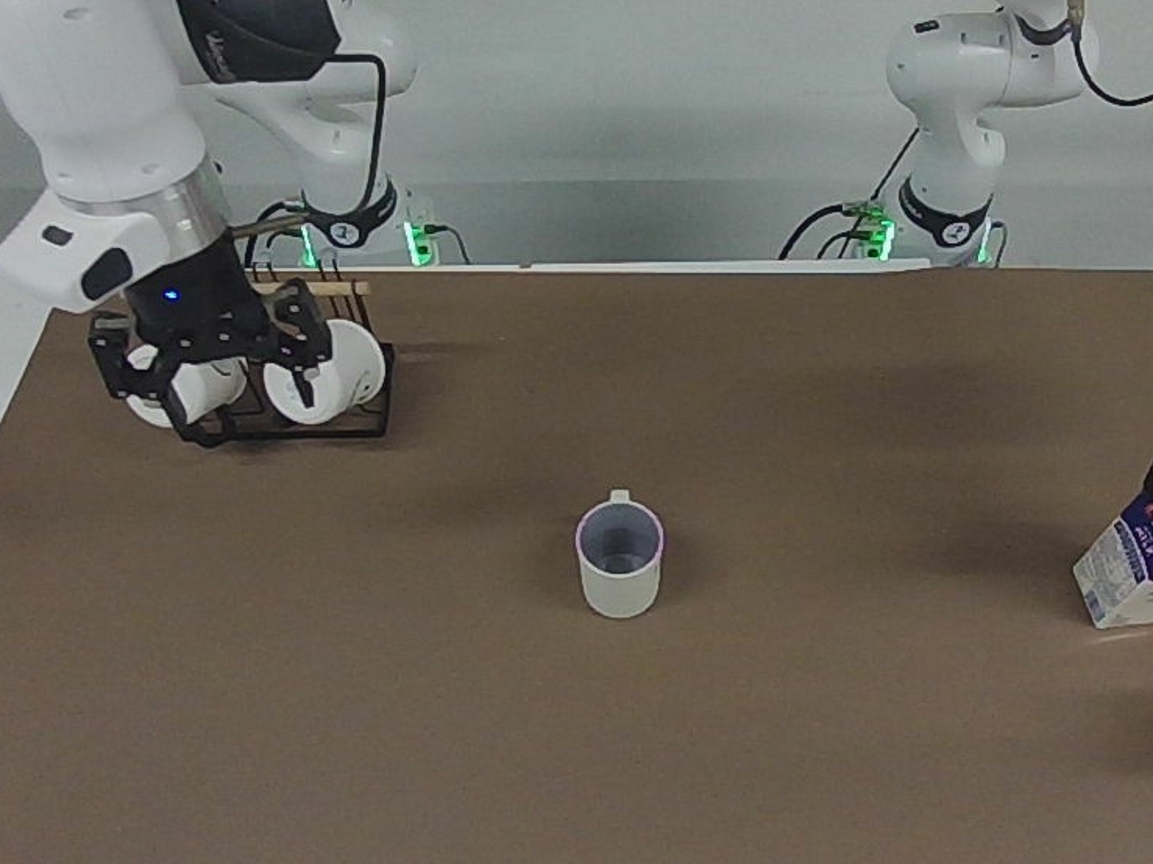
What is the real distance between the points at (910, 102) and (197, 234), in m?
0.870
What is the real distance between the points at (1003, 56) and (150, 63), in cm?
93.8
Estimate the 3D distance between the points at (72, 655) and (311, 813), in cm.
29.6
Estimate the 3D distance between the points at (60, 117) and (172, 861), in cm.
62.3
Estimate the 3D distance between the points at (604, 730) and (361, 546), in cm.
32.6
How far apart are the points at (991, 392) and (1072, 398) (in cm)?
9.6
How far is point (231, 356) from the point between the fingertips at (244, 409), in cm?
6.5
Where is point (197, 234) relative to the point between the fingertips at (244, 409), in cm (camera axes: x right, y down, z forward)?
3.7, -9.7, -15.2
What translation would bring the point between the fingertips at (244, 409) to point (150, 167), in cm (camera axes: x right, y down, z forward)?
3.1, -12.4, -19.3
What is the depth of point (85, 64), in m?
0.476
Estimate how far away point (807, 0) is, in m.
1.608
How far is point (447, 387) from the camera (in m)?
1.130
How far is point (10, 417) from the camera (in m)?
1.086
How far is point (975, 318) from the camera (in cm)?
120.0
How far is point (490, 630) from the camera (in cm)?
94.8
